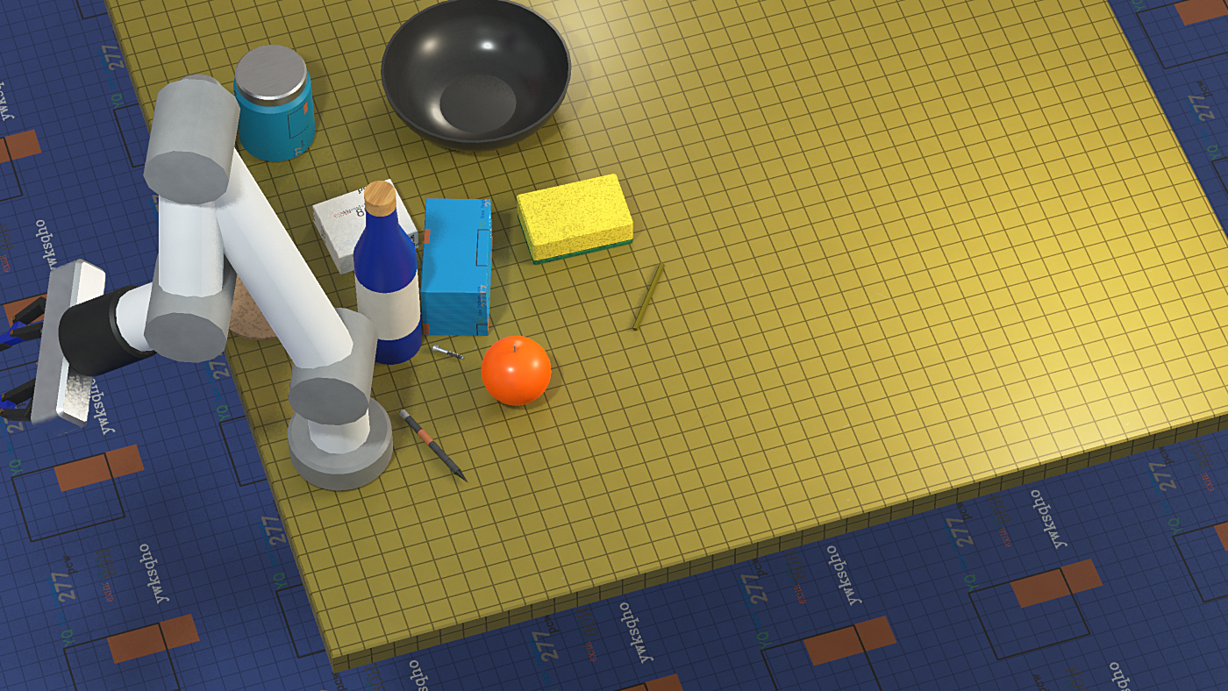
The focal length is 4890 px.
* **the sponge at pixel x=574, y=219 depth from viewpoint:** 4.8m.
* **the bowl at pixel x=475, y=74 z-depth:** 5.0m.
* **spatial distance the spot at pixel x=182, y=131 to the bowl at pixel x=475, y=74:** 0.7m.
* **sensor-to-jar at pixel x=274, y=103 distance:** 4.8m.
* **depth reading for the spot at pixel x=208, y=140:** 4.3m.
* **the spot at pixel x=246, y=85 depth value:** 4.8m.
* **the spot at pixel x=182, y=131 distance from lens:** 4.3m.
* **d(the spot at pixel x=1017, y=322, the jar at pixel x=274, y=103):** 0.8m.
